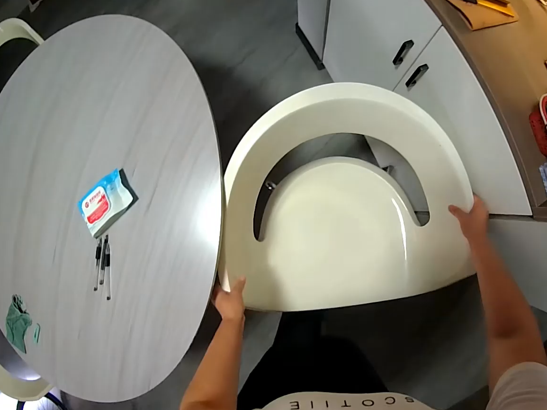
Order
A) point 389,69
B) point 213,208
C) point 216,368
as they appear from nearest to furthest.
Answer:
point 216,368 < point 213,208 < point 389,69

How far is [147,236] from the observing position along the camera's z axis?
1.912 ft

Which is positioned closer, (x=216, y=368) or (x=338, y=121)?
(x=216, y=368)

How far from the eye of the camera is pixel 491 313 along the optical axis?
34.2 cm

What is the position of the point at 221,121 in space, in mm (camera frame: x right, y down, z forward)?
(-259, -412, 1381)

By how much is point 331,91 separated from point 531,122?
405 mm

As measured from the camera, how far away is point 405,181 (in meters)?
0.99

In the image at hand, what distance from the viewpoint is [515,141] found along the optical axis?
348 millimetres

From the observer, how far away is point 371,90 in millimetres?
552

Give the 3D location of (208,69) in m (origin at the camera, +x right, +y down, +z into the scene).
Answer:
(-0.347, -0.698, 1.361)

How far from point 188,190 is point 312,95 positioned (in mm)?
315

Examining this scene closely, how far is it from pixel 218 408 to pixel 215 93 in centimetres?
135.1

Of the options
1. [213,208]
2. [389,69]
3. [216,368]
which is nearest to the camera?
[216,368]

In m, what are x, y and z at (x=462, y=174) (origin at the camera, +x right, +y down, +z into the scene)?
(0.390, -0.070, 0.510)

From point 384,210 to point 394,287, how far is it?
0.22m

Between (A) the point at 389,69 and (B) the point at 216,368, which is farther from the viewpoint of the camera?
(A) the point at 389,69

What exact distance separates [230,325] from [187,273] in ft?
0.45

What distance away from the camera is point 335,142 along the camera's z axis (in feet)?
4.17

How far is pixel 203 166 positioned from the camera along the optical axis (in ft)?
1.87

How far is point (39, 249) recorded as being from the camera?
606 millimetres

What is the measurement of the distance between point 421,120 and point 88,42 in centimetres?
88.4

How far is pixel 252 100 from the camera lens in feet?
4.48
